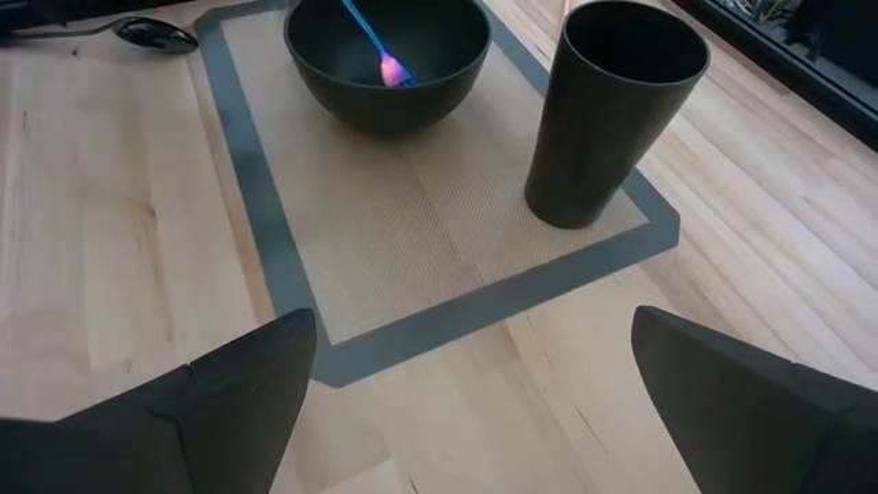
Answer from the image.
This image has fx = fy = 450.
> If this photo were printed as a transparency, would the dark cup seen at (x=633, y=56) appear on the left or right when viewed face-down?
Left.
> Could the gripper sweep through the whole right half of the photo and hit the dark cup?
Yes.
